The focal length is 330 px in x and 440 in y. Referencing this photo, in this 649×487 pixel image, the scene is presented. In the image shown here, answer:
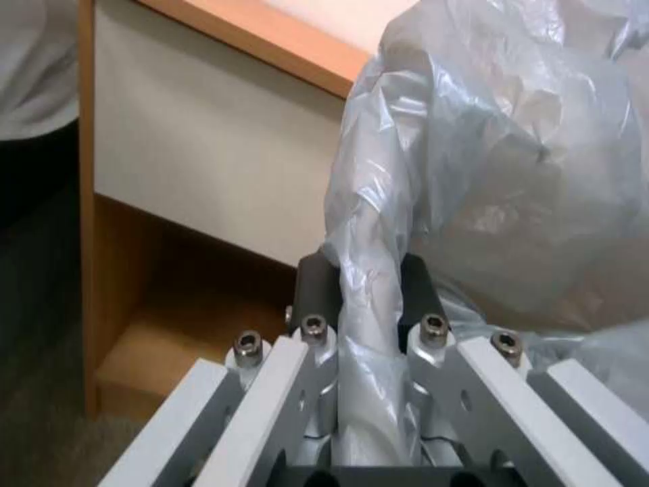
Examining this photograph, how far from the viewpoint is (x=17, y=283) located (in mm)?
442

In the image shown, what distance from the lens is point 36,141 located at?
13.38 inches

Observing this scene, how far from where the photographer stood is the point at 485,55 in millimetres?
122

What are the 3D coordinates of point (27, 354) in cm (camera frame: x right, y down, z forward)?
(-43.8, 12.5, 47.6)

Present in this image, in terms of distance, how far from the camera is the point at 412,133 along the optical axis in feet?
0.38

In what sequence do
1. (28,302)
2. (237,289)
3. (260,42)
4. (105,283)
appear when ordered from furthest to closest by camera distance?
1. (237,289)
2. (28,302)
3. (105,283)
4. (260,42)

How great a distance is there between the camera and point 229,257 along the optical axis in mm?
681

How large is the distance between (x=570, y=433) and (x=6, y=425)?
595 millimetres

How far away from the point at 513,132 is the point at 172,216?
30.8 centimetres

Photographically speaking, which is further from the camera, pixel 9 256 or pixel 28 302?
pixel 28 302

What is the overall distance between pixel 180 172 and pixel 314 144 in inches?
5.08

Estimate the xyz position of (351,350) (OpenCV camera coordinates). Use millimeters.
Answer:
(8, 23, 94)

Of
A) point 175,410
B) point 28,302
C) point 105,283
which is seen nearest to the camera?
point 175,410

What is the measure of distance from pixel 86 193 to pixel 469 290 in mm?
352

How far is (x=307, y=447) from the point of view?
92 mm

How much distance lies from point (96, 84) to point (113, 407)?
0.34m

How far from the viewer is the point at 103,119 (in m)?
0.29

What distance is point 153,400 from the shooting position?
1.467 feet

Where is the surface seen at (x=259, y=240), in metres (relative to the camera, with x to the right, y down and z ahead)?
(-0.067, -0.001, 0.340)

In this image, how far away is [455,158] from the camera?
0.12 metres

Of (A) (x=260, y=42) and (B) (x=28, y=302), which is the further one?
(B) (x=28, y=302)

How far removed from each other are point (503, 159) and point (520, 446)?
0.08 m
